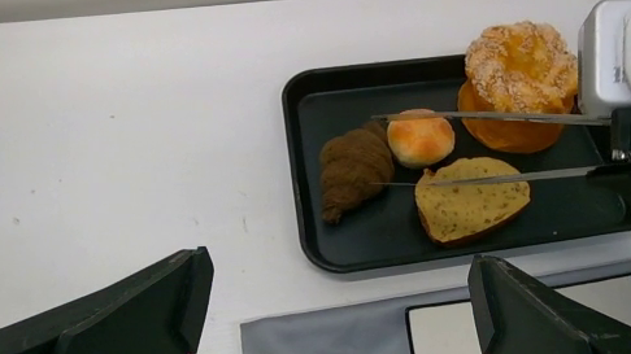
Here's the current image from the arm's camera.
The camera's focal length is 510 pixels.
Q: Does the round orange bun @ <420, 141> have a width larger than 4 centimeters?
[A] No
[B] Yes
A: B
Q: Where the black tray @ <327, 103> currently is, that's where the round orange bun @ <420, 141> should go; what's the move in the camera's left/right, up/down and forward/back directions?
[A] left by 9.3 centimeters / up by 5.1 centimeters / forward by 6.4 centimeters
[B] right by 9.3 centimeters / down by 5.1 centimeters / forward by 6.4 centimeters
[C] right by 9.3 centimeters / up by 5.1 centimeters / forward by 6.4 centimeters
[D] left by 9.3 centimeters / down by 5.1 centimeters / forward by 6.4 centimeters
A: A
